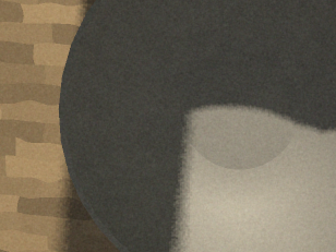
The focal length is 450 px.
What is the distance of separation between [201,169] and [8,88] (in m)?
0.130

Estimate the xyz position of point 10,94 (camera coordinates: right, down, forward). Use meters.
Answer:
(-0.098, -0.019, 0.292)

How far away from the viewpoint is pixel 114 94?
0.842 feet

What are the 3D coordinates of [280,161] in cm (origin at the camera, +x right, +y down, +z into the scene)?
(7.0, 2.2, 27.3)

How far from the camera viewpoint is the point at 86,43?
0.223m

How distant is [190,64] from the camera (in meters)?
0.272

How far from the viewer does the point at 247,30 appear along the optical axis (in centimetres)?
26.5

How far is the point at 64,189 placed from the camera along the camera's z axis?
0.969 feet

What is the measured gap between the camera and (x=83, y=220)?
0.296 meters

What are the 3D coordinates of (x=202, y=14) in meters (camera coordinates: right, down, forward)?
(0.020, -0.063, 0.259)

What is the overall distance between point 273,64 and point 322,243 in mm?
108

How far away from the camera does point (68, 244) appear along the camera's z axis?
299 mm

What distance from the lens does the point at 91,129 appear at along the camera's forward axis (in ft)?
0.802

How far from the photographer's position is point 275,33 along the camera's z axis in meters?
0.263
